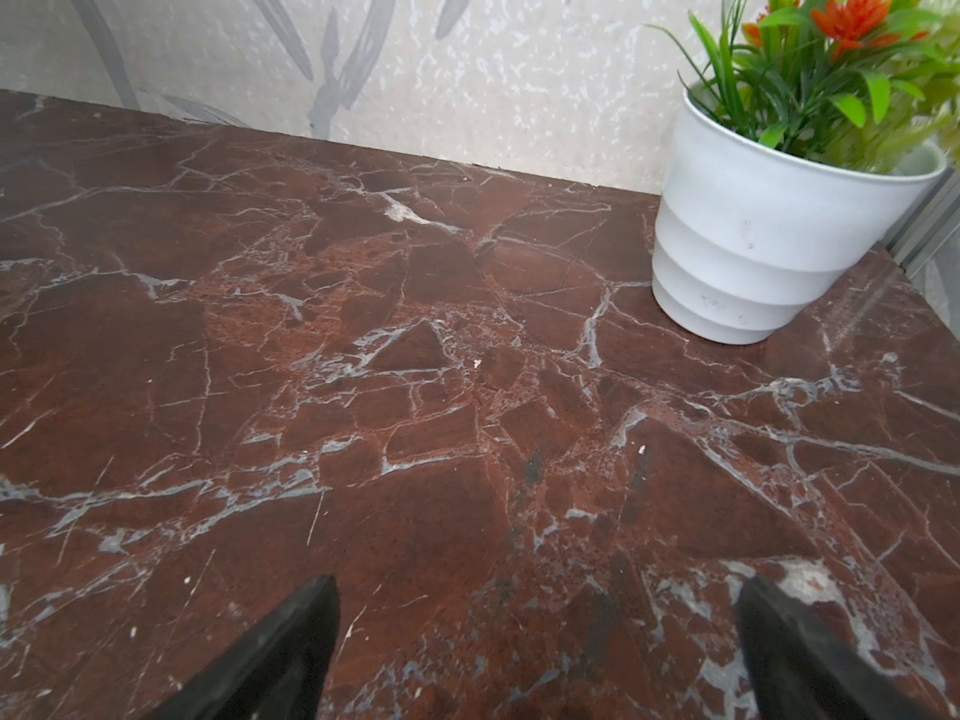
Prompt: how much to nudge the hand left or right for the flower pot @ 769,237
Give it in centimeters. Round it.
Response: Right: 12 cm.

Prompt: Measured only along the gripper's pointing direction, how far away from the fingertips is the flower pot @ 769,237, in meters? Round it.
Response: 0.14 m.

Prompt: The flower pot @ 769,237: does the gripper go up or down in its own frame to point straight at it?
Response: Up.

